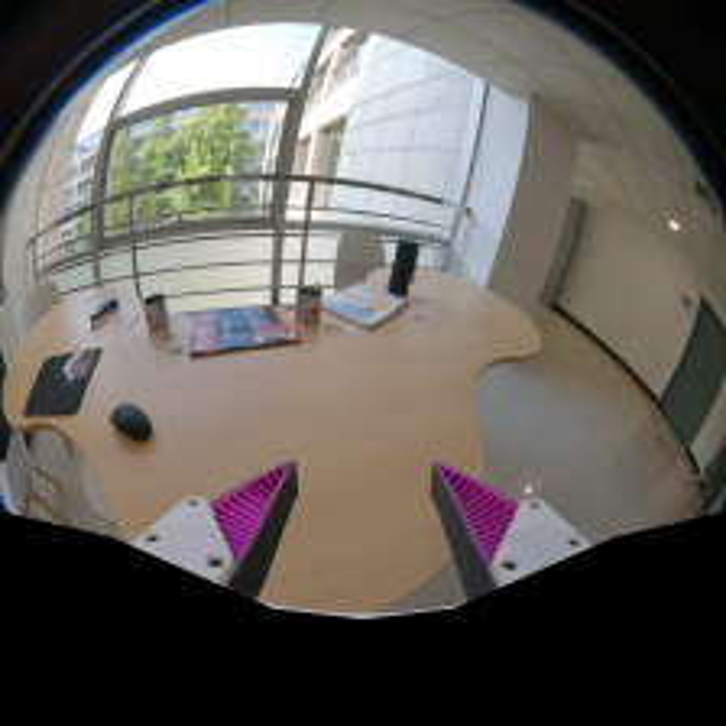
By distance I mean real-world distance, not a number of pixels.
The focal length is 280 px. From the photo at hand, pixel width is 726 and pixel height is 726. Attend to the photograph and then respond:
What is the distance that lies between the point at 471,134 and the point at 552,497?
9.824ft

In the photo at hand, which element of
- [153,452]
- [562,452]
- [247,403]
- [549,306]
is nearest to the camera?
[153,452]

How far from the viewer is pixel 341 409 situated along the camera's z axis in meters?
0.534

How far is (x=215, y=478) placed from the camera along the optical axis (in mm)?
362

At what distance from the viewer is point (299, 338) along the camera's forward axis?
69.6 cm

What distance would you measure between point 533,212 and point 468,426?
91.34 inches

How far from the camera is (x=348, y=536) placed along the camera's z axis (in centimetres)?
33.7

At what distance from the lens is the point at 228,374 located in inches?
21.66

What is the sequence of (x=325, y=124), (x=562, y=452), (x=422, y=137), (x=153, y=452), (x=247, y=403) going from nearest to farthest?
(x=153, y=452), (x=247, y=403), (x=325, y=124), (x=562, y=452), (x=422, y=137)

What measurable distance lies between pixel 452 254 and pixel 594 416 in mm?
2155

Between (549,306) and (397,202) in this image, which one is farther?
(549,306)

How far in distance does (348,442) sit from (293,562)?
0.755 feet

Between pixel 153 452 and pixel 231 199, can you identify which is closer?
pixel 153 452

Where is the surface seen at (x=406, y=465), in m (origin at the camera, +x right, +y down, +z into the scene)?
(0.073, 0.175, 0.456)

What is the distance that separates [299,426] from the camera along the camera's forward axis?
0.484 meters

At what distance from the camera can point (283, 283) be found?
2082mm

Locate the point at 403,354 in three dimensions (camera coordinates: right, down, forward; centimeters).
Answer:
(10.3, -1.8, 72.7)

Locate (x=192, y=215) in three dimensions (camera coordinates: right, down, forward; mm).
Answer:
(-1177, -1010, 1491)

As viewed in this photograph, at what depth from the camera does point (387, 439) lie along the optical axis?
49.6cm

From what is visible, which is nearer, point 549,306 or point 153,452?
point 153,452

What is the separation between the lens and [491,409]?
1906mm

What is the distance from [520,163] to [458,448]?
2303 millimetres

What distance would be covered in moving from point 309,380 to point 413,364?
26.5cm
